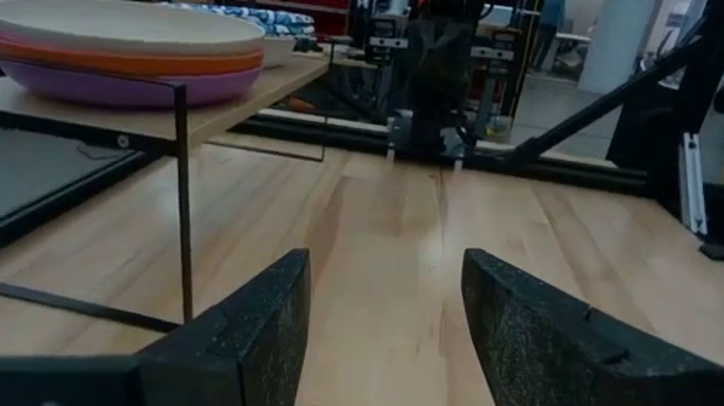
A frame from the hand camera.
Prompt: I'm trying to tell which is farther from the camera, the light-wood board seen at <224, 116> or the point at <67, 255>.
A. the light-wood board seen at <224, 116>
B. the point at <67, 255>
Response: B.

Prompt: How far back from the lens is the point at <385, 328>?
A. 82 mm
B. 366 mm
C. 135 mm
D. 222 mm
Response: B.

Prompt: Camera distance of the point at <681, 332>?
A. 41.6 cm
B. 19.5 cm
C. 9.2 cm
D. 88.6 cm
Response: A.

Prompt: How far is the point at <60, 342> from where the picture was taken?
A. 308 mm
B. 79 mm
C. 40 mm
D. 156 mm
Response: A.

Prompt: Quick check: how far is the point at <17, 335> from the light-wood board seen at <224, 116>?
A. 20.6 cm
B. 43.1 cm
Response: A.

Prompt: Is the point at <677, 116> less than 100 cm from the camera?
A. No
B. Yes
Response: B.

